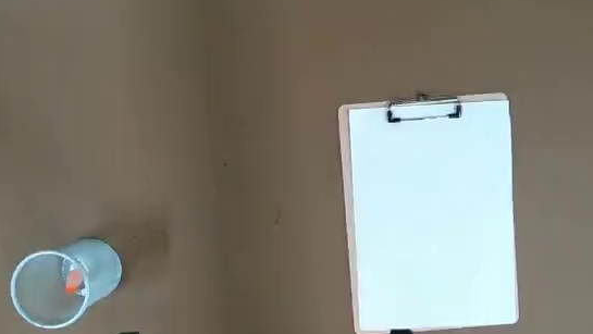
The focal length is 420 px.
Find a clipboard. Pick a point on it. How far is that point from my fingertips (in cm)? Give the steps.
Where the fingertips would meet: at (269, 333), depth ≈ 15.6 cm
Clipboard: at (425, 159), depth ≈ 56.0 cm
Ahead = object depth - fingertip depth = 56.0 - 15.6 = 40.4 cm
Right of the fingertips ≈ 18.5 cm
Down from the fingertips ≈ -9.0 cm
Total distance = √(ahead² + right² + down²) = √(40.4² + 18.5² + (-9.0)²) = 45.3 cm
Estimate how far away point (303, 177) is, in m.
0.563
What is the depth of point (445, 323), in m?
0.569
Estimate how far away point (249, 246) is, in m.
0.567
